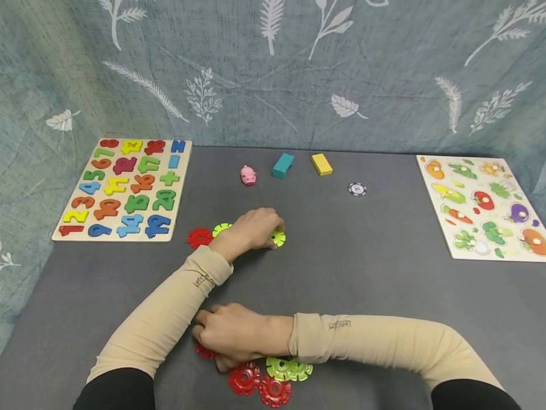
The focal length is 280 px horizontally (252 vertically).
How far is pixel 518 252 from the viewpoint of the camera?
0.567 m

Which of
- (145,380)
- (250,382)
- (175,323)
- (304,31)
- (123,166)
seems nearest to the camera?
(145,380)

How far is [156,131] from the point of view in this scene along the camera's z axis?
652 mm

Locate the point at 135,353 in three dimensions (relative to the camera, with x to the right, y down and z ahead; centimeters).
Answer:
(-15.9, 19.0, 32.2)

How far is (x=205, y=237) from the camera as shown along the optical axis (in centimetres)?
54.1

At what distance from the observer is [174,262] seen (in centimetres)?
52.2

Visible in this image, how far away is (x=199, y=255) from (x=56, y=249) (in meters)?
0.323

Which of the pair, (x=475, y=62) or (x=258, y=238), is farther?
(x=475, y=62)

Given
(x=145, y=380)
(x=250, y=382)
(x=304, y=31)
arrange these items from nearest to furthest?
(x=145, y=380) < (x=250, y=382) < (x=304, y=31)

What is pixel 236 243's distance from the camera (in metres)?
0.420

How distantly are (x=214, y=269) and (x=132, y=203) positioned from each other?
28.9 cm

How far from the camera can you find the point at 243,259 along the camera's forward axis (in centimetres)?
53.3

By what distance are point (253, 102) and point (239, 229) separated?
0.320 meters

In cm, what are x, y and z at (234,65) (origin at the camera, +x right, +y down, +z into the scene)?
(-7.2, -28.6, 51.8)

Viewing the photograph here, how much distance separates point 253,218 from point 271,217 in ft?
0.115

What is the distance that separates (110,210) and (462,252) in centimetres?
70.2

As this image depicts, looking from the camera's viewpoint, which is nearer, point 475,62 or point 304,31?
point 304,31

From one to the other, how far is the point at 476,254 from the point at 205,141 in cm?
64.2

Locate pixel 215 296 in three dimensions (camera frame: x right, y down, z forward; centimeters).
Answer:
(-10.2, 17.8, 49.3)

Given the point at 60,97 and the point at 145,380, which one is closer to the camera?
the point at 145,380

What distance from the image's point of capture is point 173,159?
63.8cm

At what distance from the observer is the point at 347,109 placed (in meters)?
0.612

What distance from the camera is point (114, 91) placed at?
556 mm
